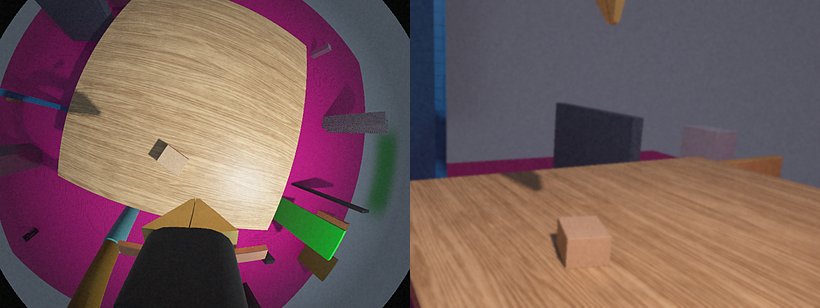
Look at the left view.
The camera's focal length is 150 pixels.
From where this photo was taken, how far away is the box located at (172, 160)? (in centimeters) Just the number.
42.8
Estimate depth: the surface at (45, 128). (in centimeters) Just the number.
103.4
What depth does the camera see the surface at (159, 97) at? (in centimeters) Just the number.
44.3
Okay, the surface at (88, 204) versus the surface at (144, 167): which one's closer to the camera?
surface at (144, 167)
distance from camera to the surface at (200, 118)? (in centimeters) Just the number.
47.5
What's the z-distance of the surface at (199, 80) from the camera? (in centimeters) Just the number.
46.2
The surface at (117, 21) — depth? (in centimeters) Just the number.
36.1
